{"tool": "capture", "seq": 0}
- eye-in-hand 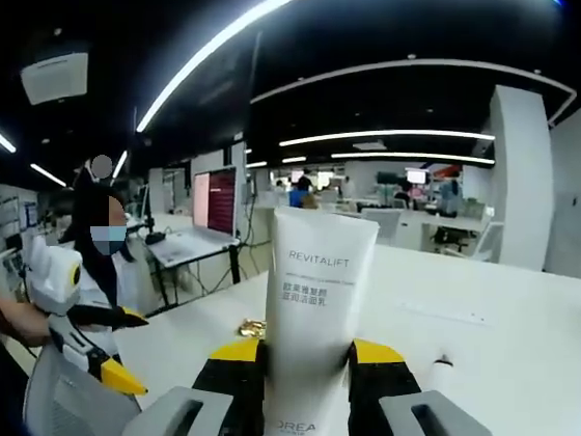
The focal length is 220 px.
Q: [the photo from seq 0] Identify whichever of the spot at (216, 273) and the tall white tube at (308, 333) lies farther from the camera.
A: spot at (216, 273)
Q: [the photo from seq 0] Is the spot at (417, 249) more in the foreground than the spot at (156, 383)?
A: no
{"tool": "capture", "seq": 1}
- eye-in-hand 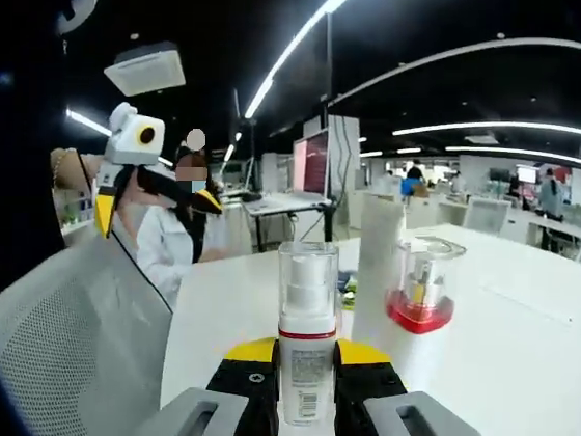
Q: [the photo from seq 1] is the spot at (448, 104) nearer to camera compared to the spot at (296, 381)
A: no
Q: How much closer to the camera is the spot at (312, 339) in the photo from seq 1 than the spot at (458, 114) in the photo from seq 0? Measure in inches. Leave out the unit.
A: 115.3
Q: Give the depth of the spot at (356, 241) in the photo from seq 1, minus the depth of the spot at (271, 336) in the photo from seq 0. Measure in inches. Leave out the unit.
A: 23.8
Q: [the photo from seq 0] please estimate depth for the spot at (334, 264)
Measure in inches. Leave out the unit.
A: 4.0
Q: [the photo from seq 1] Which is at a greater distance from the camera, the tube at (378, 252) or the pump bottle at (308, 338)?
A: tube
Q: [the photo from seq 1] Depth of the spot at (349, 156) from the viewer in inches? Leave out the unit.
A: 182.5
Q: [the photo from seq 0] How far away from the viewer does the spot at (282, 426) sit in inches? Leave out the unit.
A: 3.1
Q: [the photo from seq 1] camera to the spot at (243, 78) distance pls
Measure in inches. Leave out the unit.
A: 114.2
